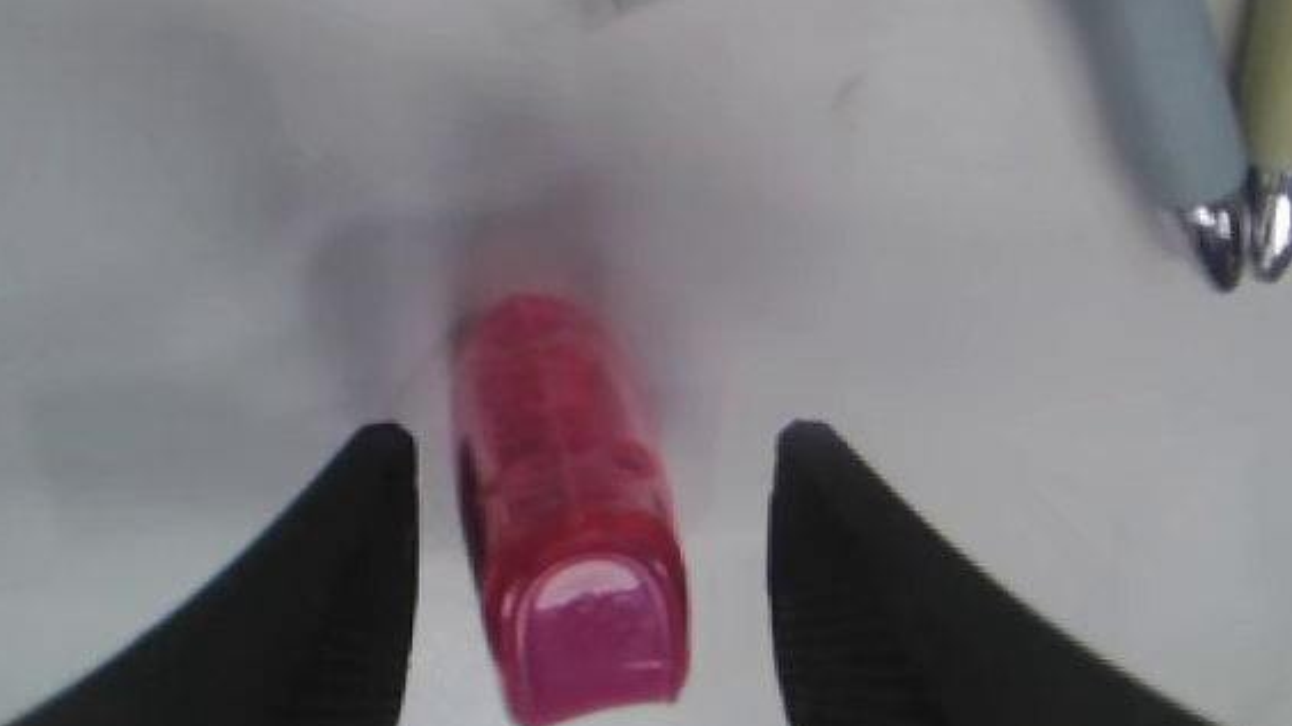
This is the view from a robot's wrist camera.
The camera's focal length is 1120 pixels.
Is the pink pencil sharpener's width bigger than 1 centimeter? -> yes
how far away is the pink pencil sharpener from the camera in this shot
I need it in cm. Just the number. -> 9.9
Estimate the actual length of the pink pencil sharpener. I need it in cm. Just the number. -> 4.2
